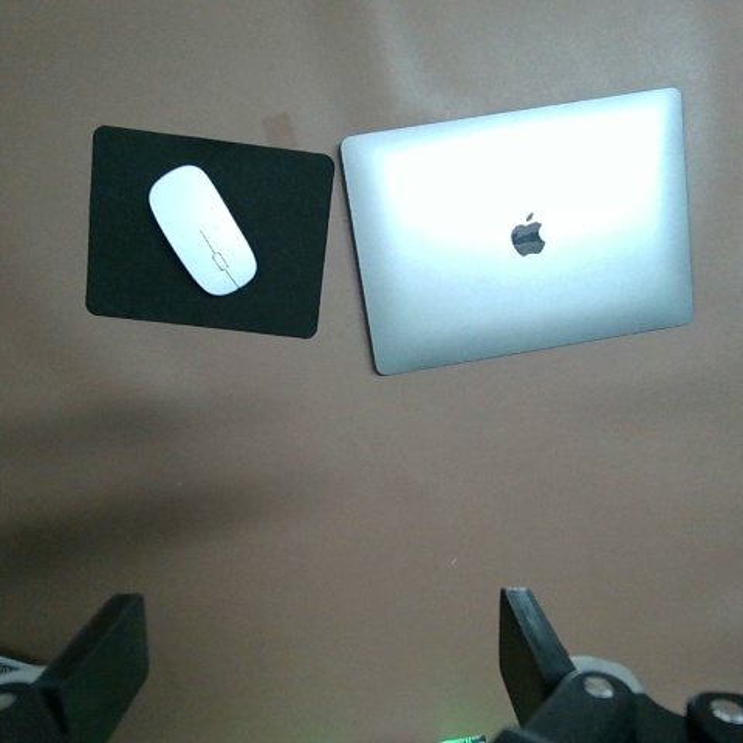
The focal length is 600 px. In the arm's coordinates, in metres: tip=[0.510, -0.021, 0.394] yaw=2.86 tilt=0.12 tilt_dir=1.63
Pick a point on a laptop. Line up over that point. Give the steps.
Laptop: pixel (522, 231)
Where the gripper would land: (334, 359)
Gap right in the image ≈ 0.171 m
Gap up in the image ≈ 0.112 m
Image right, in the arm's axes = (cos(yaw), sin(yaw)) = (cos(2.86), sin(2.86)) = (-0.961, 0.278)
Image up, in the arm's axes = (-sin(yaw), cos(yaw)) = (-0.278, -0.961)
Move = gap right * image right + gap up * image up = 0.171 * (-0.961, 0.278) + 0.112 * (-0.278, -0.961) = (-0.195, -0.060) m
Target = tip + move = (0.510, -0.021) + (-0.195, -0.060) = (0.315, -0.081) m
Length of the move = sqrt((-0.195)^2 + (-0.060)^2) = 0.204 m
Lined up already (within 0.02 m)? 0.204 >= 0.02, so no
